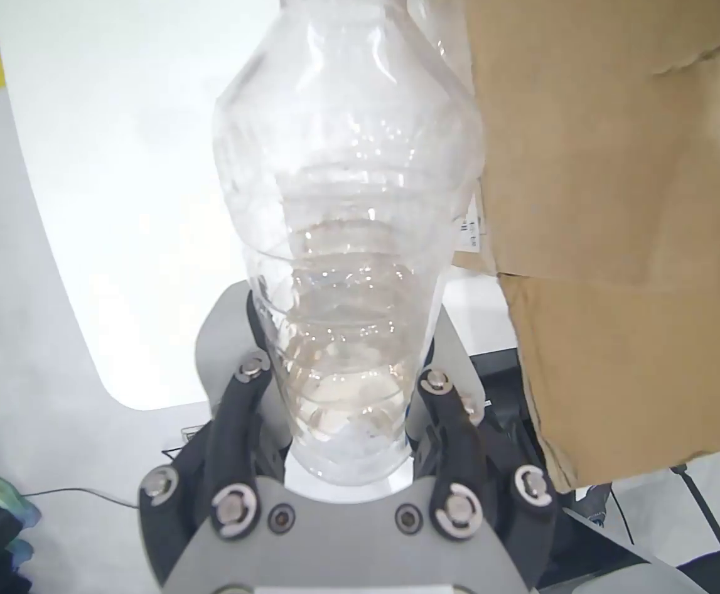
**the depth at point (190,211)?**
Around 12.2 in

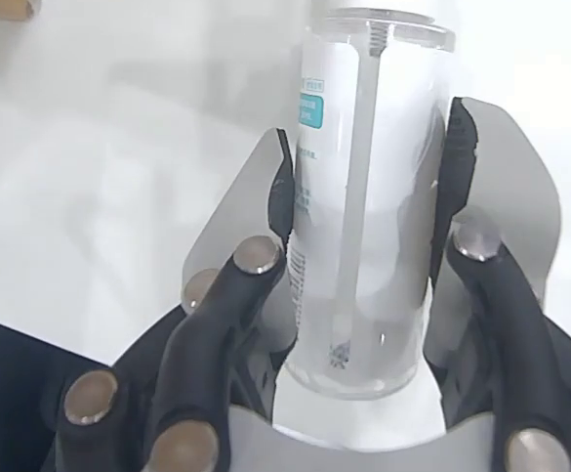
**the depth at point (524,117)?**
Around 5.6 in

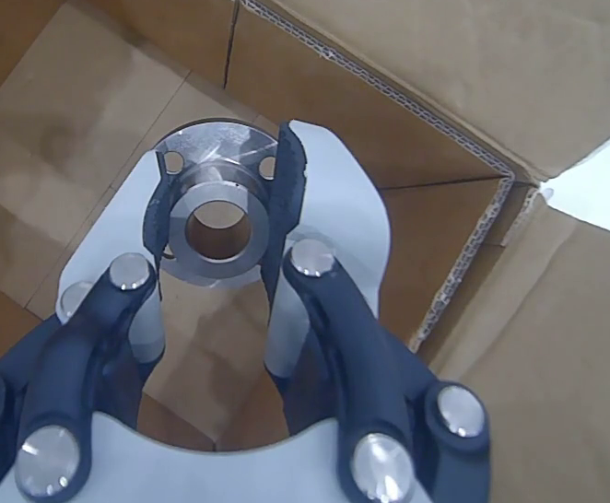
**the depth at point (463,64)?**
Around 7.5 in

